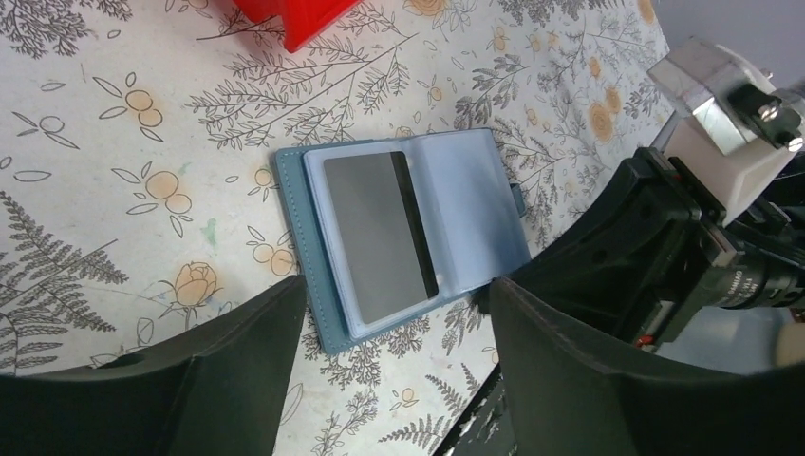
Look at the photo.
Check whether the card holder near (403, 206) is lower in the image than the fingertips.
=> no
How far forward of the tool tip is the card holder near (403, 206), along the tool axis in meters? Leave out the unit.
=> 0.076
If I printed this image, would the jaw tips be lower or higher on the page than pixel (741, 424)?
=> higher
